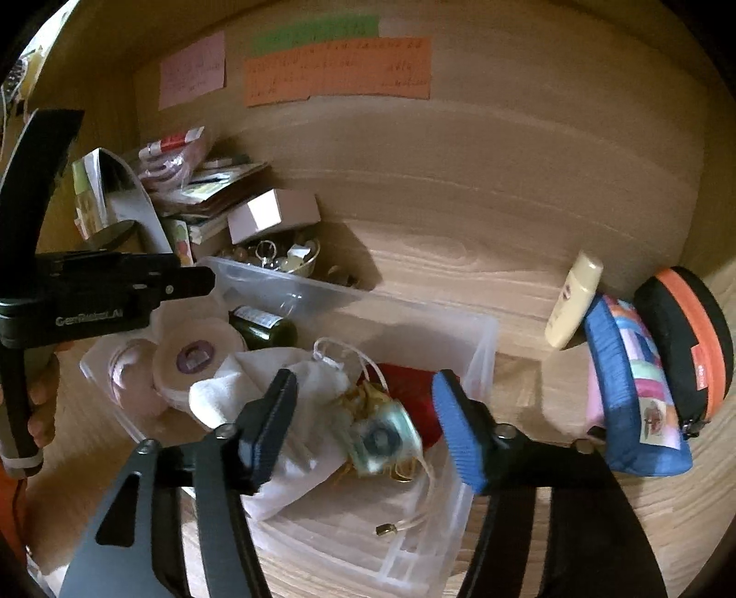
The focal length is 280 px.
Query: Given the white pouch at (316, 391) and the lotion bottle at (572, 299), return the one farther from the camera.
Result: The lotion bottle
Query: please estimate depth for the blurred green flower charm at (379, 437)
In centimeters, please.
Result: About 13.7 cm
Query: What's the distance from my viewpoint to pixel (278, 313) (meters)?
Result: About 0.253 m
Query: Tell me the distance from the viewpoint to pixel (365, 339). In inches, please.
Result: About 8.7 in
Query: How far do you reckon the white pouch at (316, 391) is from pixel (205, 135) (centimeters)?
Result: About 30.6 cm
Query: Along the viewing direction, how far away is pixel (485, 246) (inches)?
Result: About 10.5 in
